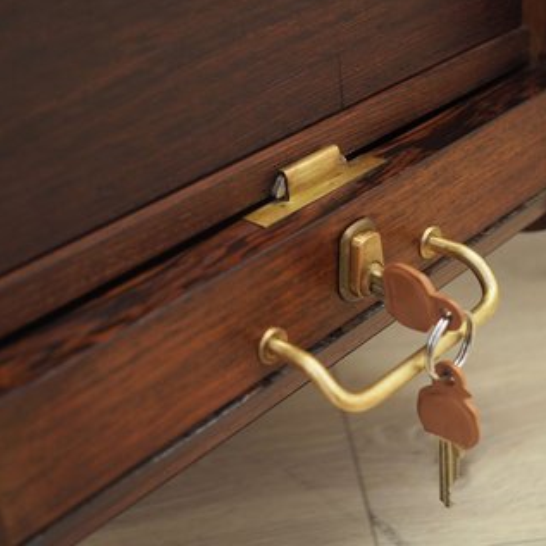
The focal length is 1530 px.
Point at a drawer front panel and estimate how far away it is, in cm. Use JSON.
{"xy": [238, 291], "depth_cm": 56.8}
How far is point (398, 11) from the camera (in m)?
0.643
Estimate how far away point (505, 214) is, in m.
0.696
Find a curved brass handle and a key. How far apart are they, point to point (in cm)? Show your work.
Curved brass handle: at (409, 366), depth ≈ 57.7 cm
Key: at (450, 422), depth ≈ 59.9 cm
Gap in the image plane ≈ 3.1 cm
Depth gap = 59.9 - 57.7 = 2.2 cm
Straight-line distance = sqrt(gap in the image plane^2 + depth gap^2) = sqrt(3.1^2 + 2.2^2) = 3.8 cm
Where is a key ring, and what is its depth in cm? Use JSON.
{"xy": [438, 338], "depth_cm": 58.0}
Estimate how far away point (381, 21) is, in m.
0.637
